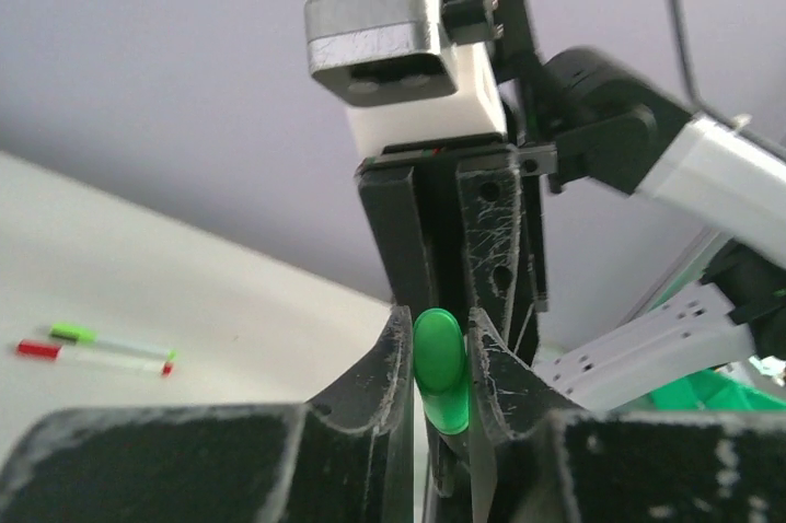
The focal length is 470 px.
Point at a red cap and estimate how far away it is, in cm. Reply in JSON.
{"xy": [36, 349], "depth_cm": 39.8}
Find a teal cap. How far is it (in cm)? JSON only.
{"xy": [439, 355], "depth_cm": 12.7}
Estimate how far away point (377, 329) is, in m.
0.607
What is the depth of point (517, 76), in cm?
22.8
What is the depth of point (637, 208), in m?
0.682
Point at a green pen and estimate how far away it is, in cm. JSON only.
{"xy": [66, 330], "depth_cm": 42.1}
